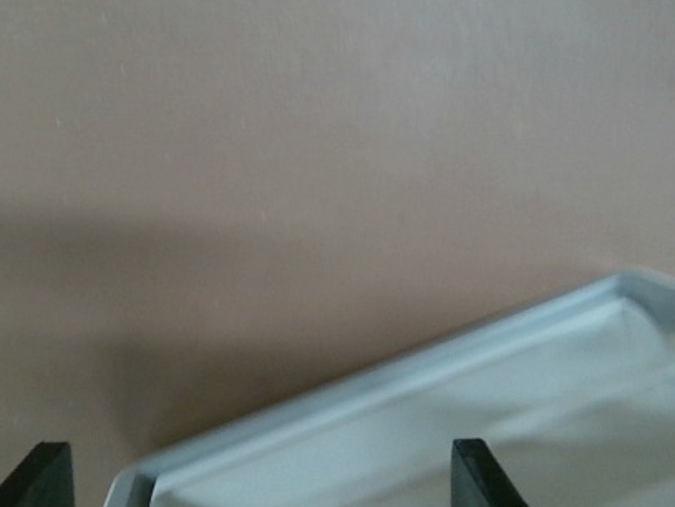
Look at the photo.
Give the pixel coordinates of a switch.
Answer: Not in view.
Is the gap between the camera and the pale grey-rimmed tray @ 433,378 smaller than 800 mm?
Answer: Yes.
